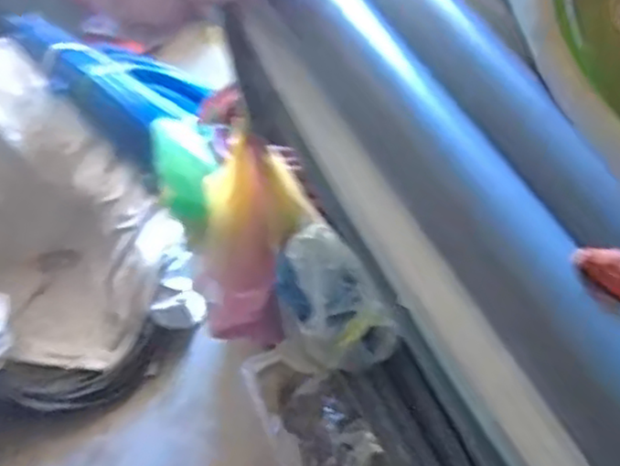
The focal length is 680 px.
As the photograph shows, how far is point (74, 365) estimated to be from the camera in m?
1.690

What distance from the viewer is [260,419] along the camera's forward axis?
4.558ft

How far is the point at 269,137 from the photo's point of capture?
988 millimetres

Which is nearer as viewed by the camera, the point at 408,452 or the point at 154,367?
the point at 408,452

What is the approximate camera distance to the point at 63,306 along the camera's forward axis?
177.2cm

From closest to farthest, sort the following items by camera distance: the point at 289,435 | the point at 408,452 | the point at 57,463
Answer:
the point at 408,452
the point at 289,435
the point at 57,463

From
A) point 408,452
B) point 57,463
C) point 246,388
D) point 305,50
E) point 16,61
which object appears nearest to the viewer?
point 305,50

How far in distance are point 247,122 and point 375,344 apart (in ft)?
1.210

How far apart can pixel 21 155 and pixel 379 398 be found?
108.3 cm

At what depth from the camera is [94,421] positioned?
1695 millimetres

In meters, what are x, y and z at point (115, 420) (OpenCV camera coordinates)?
(-0.469, 0.460, 1.698)

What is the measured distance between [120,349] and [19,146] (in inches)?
20.96

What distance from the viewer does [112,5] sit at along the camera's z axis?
0.775 meters

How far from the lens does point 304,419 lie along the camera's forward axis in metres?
1.413

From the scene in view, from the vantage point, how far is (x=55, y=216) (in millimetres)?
1775

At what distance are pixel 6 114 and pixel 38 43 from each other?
1.170 ft

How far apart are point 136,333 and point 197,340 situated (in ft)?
0.470

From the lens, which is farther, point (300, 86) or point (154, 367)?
point (154, 367)

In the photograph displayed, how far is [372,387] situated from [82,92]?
1.003 metres

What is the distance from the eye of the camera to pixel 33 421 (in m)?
1.666

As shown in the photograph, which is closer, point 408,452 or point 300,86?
point 300,86

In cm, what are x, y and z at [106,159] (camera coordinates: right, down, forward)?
(-49.3, -17.6, 175.2)

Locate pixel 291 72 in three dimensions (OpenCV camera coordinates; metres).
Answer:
(-0.018, -0.169, 0.736)
